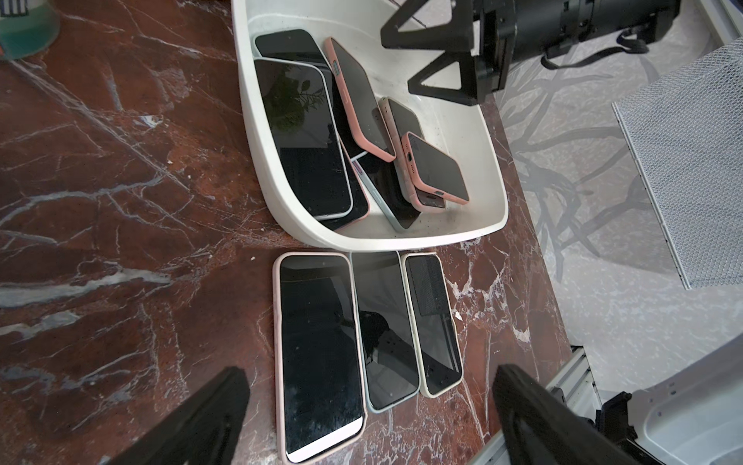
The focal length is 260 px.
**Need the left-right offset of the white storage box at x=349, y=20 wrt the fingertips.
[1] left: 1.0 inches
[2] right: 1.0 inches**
[1] left: 1.0 inches

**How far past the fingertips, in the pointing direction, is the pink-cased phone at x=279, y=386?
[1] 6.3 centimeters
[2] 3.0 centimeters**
[1] 6.3 centimeters

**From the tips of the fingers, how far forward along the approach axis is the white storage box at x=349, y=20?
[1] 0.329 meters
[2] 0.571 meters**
[1] 0.329 meters

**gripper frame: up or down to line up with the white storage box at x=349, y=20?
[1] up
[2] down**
[1] up

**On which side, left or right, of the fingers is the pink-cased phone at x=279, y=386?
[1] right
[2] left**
[2] left

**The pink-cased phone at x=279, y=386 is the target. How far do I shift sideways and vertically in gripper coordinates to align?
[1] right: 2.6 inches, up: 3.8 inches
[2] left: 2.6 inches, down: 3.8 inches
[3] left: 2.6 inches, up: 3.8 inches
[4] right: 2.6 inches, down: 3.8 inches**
[2] left: 2.6 inches, down: 3.8 inches

